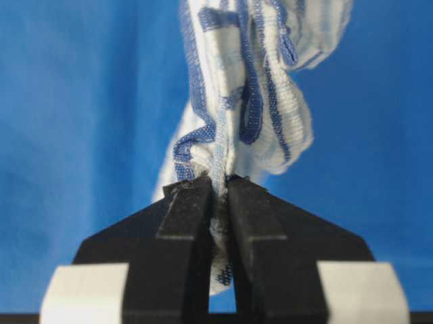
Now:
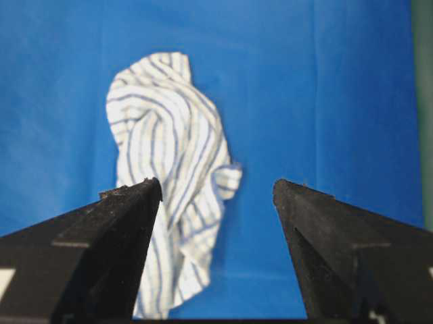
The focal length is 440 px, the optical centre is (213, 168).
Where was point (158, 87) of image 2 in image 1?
out of view
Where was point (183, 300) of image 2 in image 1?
out of view
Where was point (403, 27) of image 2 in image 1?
out of view
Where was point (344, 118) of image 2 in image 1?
out of view
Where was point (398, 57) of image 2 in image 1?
out of view
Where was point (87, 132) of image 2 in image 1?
[141, 62]
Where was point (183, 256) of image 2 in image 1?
hidden
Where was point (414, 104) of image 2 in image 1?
out of view
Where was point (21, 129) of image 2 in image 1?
[43, 59]
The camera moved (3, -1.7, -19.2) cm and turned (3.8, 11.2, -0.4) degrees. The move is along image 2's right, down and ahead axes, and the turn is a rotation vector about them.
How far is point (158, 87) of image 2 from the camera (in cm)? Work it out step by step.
In image 1: out of view, so can't triangulate
Depth ≈ 51.0 cm
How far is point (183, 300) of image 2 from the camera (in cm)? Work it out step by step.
In image 1: out of view, so can't triangulate
Depth ≈ 48.0 cm
